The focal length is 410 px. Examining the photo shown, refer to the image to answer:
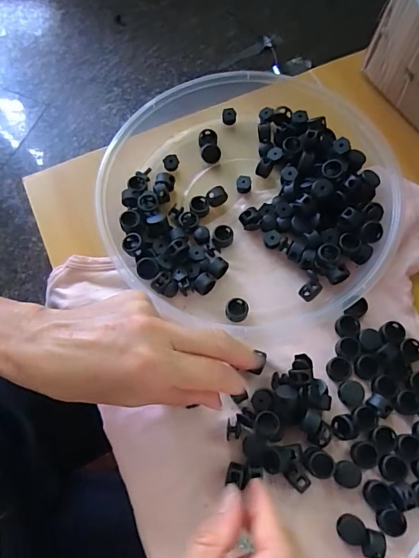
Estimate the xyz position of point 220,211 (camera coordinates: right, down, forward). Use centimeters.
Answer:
(0.9, -5.9, 35.9)

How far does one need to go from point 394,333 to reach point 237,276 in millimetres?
128

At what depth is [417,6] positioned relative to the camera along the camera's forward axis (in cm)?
31.3

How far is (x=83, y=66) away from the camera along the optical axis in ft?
3.618

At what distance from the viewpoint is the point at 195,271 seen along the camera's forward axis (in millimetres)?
324

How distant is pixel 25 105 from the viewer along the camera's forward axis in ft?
3.441

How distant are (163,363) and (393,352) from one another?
17.8cm

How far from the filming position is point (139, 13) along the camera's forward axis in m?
1.183

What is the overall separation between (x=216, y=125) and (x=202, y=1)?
1.039 m

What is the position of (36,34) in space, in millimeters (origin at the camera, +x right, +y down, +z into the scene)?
(-472, -669, 1128)

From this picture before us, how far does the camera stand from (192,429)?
0.294 metres

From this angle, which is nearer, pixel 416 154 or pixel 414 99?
pixel 414 99

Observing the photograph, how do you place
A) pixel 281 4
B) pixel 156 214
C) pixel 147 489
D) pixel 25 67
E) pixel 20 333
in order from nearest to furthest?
pixel 20 333 → pixel 147 489 → pixel 156 214 → pixel 25 67 → pixel 281 4

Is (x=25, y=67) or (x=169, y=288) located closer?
(x=169, y=288)

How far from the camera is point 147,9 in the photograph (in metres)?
1.176

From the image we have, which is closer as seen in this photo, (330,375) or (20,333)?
(20,333)

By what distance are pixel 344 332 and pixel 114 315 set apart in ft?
0.577

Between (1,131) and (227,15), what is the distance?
724 millimetres

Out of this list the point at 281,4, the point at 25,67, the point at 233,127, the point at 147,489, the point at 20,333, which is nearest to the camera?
the point at 20,333

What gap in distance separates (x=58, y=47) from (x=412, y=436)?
4.031 feet

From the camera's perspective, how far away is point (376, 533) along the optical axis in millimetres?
262

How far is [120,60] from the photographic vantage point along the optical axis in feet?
3.678

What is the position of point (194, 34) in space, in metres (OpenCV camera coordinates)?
(-0.044, -0.718, 1.219)
